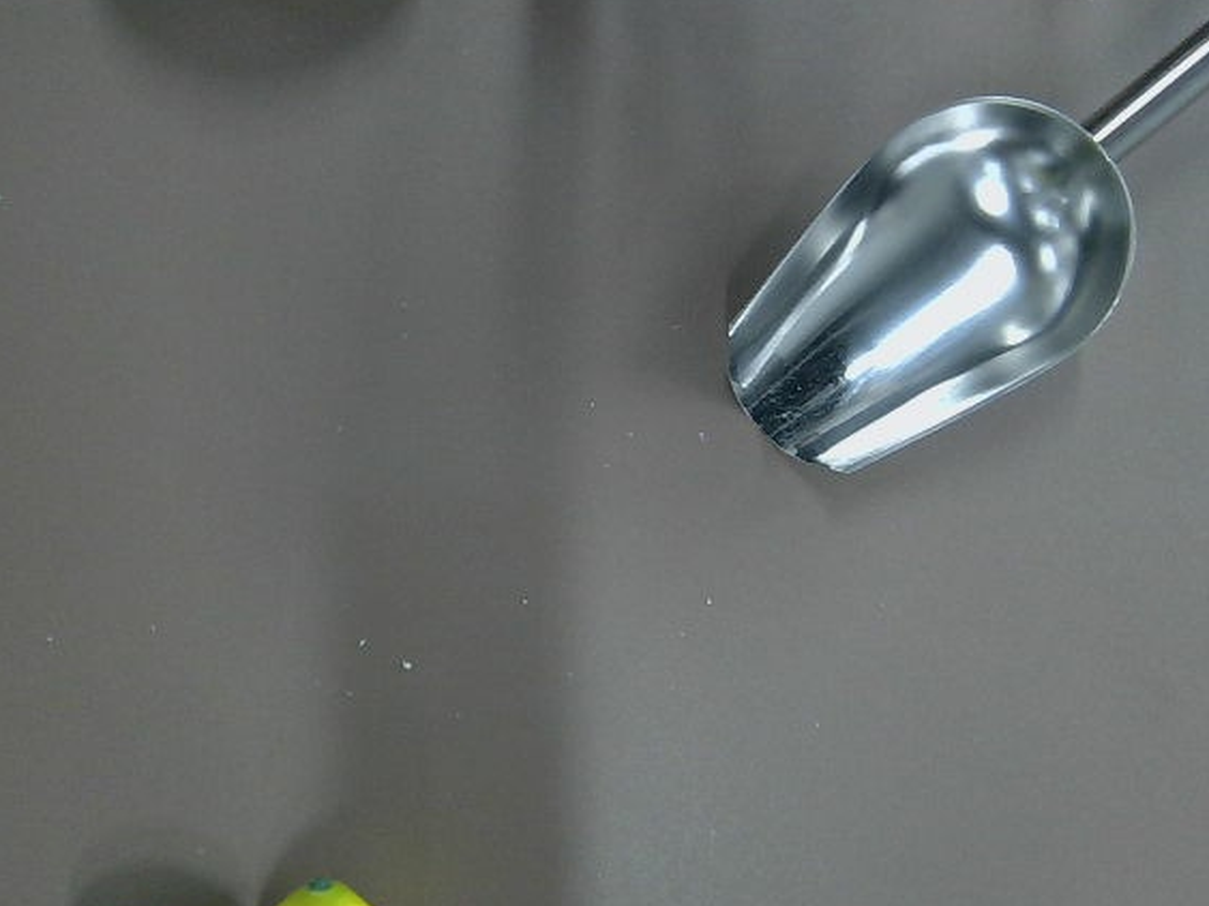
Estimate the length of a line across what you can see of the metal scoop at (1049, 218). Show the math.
Physical span ≈ 8.9 cm
Edges: (984, 96), (1105, 321)
Apparent span = √((1105 - 984)² + (321 - 96)²) = 255 px
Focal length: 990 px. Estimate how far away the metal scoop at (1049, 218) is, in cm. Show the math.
Distance = focal length × physical span / apparent span = 990 × 8.9 / 255 = 34.6 cm
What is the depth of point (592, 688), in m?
0.381
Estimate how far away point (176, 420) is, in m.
0.389
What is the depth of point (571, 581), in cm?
38.3
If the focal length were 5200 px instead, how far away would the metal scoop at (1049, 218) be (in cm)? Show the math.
Distance = focal length × physical span / apparent span = 5200 × 8.9 / 255 = 181.5 cm
